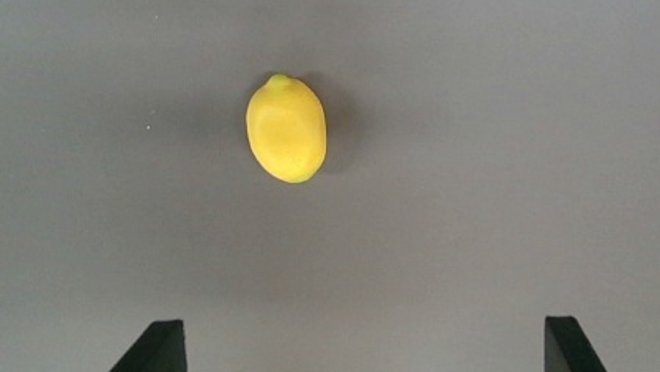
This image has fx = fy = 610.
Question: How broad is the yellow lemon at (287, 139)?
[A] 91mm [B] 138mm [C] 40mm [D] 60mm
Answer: [D]

